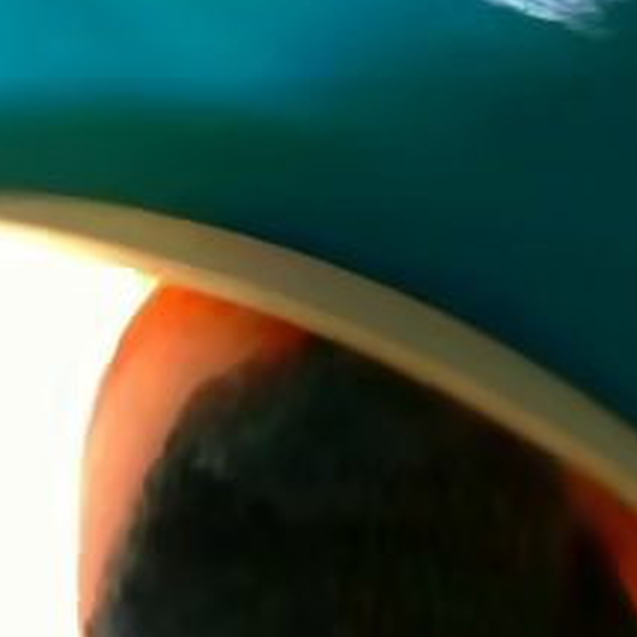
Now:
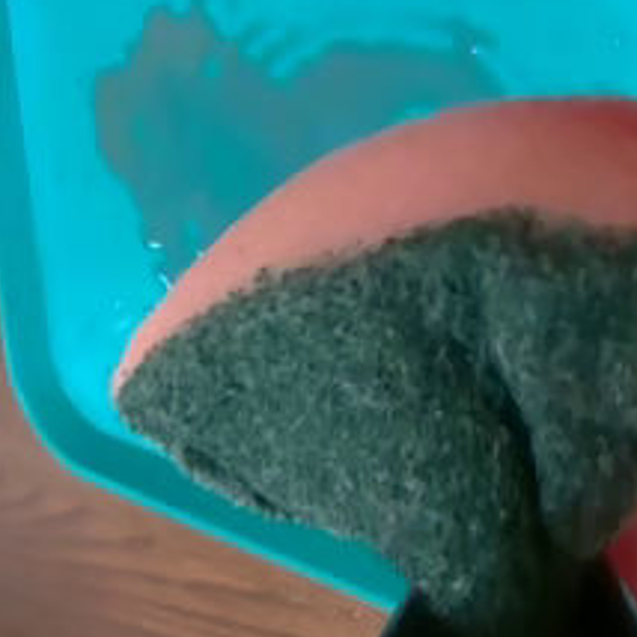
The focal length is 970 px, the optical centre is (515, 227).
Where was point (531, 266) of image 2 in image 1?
moved
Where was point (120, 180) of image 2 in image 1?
out of view
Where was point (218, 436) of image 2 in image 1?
moved
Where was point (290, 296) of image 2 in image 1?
moved
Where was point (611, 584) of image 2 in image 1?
on the gripper
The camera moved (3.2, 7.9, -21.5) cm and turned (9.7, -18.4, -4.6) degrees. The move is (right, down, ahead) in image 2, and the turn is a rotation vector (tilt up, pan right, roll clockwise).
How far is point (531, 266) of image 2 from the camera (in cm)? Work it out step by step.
Same point in image 1: it moved, so can't triangulate
Depth by eye ≈ 7.5 cm
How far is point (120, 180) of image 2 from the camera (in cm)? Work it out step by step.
Same point in image 1: out of view, so can't triangulate
Depth by eye ≈ 39.4 cm
